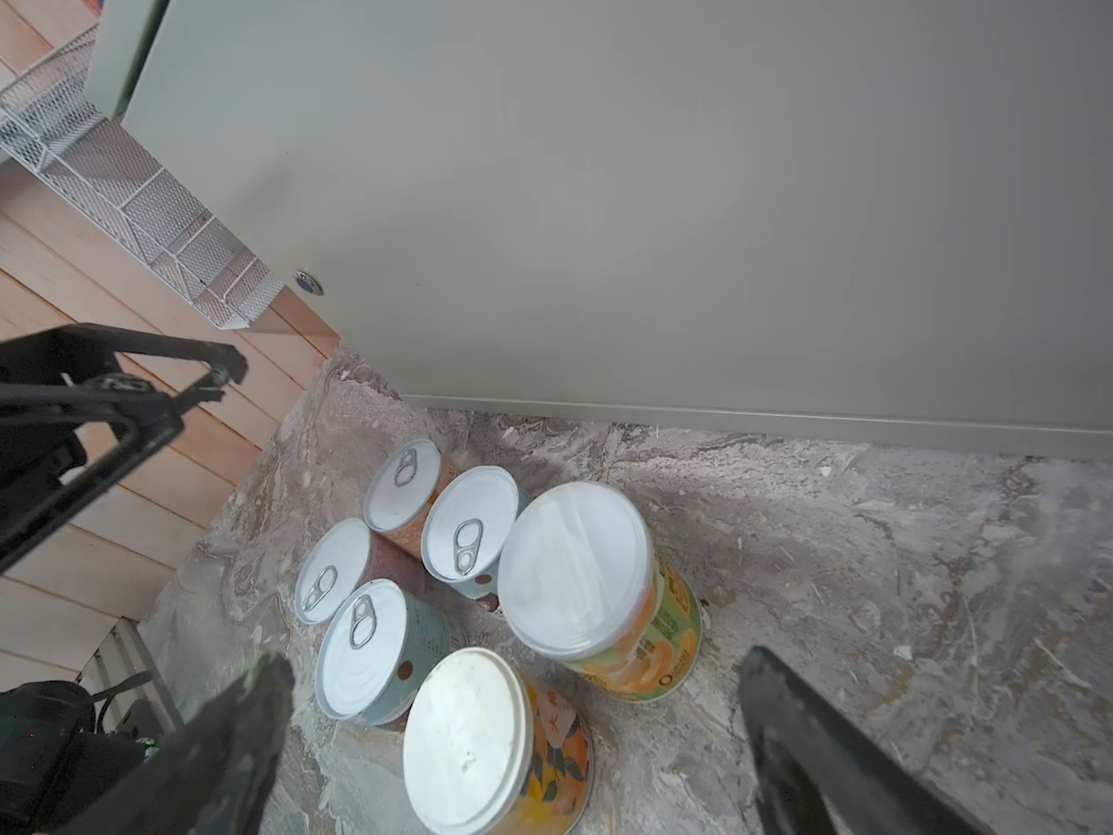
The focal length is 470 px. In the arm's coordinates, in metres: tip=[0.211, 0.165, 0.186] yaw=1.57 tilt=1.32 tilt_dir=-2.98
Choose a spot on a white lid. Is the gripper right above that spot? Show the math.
White lid: at (470, 717)
Going straight down, the gripper lands at: (732, 803)
Offset right in the image: about -0.084 m
Offset up in the image: about 0.027 m
Image right, in the arm's axes = (cos(yaw), sin(yaw)) = (cos(1.57), sin(1.57)) = (0.001, 1.000)
Image up, in the arm's axes = (-sin(yaw), cos(yaw)) = (-1.000, 0.001)
Move = offset right * image right + offset up * image up = -0.084 * (0.001, 1.000) + 0.027 * (-1.000, 0.001) = (-0.027, -0.084) m
Target = tip + move = (0.211, 0.165) + (-0.027, -0.084) = (0.184, 0.081) m
Distance to move = sqrt((-0.027)^2 + (-0.084)^2) = 0.088 m
Lined up (within 0.02 m)? 0.088 >= 0.02, so no
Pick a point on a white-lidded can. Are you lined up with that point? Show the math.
White-lidded can: at (387, 639)
Going straight down, the gripper lands at: (732, 803)
Offset right in the image: about -0.157 m
Offset up in the image: about 0.079 m
Image right, in the arm's axes = (cos(yaw), sin(yaw)) = (cos(1.57), sin(1.57)) = (0.001, 1.000)
Image up, in the arm's axes = (-sin(yaw), cos(yaw)) = (-1.000, 0.001)
Move = offset right * image right + offset up * image up = -0.157 * (0.001, 1.000) + 0.079 * (-1.000, 0.001) = (-0.079, -0.157) m
Target = tip + move = (0.211, 0.165) + (-0.079, -0.157) = (0.132, 0.008) m
Distance to move = sqrt((-0.079)^2 + (-0.157)^2) = 0.176 m
Lined up (within 0.02 m)? 0.176 >= 0.02, so no
